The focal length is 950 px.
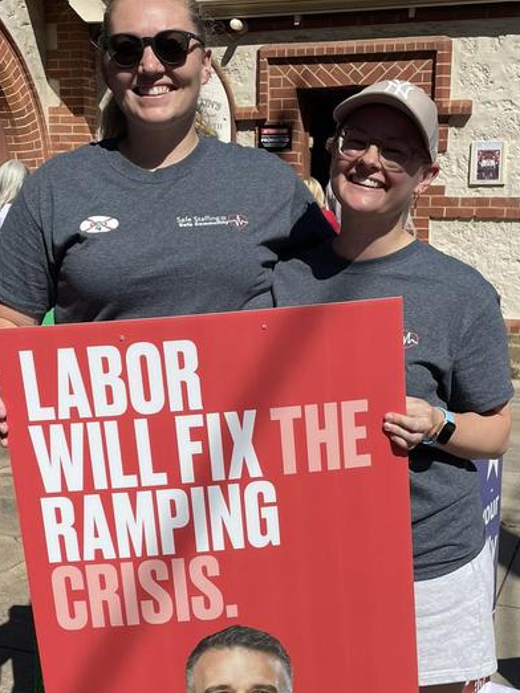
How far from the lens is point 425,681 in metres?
2.04

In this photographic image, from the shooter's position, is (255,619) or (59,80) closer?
(255,619)

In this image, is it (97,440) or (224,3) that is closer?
(97,440)

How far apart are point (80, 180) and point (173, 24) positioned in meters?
0.39

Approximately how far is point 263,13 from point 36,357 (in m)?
8.57

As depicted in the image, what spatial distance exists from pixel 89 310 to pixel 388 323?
699mm

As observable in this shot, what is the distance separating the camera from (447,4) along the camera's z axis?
923 centimetres

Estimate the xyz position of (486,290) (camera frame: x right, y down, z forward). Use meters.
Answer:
(0.48, -0.12, 2.01)

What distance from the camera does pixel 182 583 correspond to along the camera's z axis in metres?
1.99

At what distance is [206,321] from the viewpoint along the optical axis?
6.26 ft

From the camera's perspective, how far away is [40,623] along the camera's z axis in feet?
6.56

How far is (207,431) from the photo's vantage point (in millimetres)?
1949

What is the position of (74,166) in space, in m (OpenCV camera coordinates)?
(-0.41, -0.40, 2.16)

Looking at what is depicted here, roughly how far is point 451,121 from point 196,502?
8162 millimetres

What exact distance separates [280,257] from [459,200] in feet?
25.5

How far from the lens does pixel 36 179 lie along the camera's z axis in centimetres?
217

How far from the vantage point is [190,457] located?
1.95m

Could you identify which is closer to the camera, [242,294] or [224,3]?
[242,294]

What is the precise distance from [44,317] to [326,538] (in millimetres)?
880

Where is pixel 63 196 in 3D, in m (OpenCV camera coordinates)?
(-0.43, -0.33, 2.12)

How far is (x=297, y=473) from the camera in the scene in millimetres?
1965
